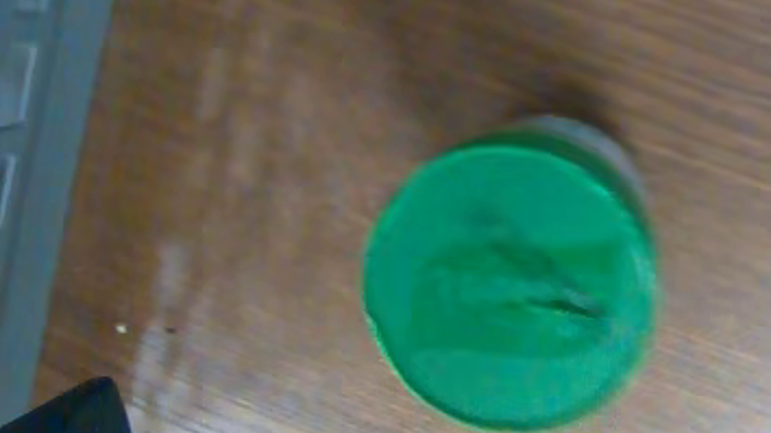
**Compute the depth of the green-lidded jar in camera coordinates. (in m)**
0.154

**how wide would u say the green-lidded jar is
(in m)**
0.066

